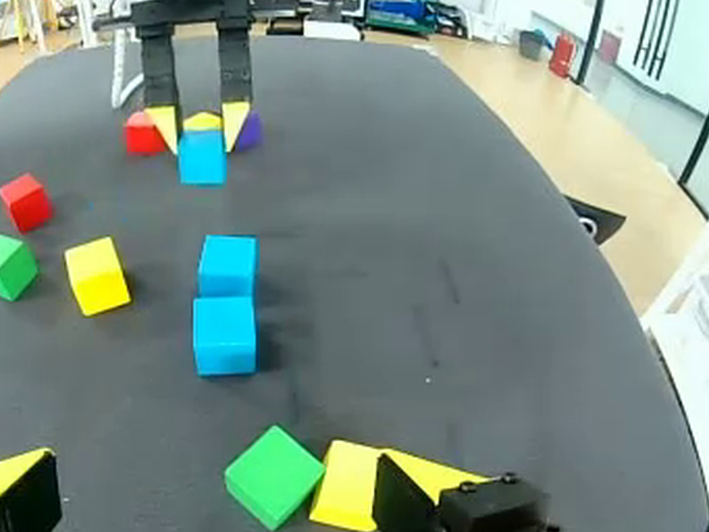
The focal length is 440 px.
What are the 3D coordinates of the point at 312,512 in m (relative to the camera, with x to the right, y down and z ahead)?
(-0.013, 0.105, 0.167)

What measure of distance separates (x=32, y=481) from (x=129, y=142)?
336 mm

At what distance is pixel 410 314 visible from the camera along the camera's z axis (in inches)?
10.69

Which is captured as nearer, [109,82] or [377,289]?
[377,289]

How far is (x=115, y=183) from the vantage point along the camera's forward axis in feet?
1.033

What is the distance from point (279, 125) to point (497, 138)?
255 mm

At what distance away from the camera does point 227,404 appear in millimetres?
205

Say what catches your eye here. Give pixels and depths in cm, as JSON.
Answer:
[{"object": "green cube", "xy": [275, 474], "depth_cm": 15.8}]

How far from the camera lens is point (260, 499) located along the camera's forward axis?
5.90 inches

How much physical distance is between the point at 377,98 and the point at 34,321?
430 millimetres

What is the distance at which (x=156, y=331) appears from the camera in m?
0.226

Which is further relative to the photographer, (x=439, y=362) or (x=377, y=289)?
(x=377, y=289)

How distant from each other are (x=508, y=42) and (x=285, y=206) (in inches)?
208.57

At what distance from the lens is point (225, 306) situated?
212mm

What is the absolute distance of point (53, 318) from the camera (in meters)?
0.215

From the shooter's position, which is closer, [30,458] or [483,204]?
[30,458]

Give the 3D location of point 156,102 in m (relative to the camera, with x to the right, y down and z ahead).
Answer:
(-0.125, -0.113, 0.259)

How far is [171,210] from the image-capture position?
0.300m
